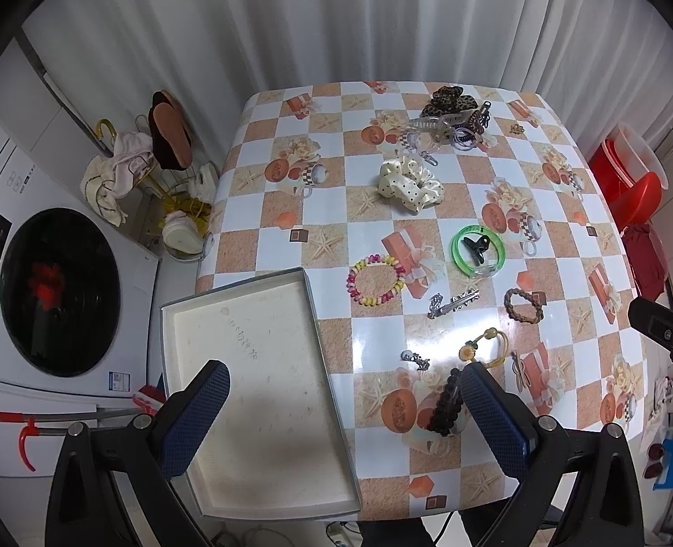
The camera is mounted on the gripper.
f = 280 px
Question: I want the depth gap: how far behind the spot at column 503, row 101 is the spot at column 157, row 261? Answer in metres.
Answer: 0.557

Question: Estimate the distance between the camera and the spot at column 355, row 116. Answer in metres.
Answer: 0.471

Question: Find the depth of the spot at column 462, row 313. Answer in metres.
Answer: 0.320

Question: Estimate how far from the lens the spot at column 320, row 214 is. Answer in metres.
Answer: 0.391

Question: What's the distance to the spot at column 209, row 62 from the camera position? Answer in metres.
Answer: 0.564

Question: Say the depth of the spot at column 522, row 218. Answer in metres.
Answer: 0.358

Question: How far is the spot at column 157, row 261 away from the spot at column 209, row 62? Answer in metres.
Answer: 0.831

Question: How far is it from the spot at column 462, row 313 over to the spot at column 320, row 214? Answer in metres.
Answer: 0.236

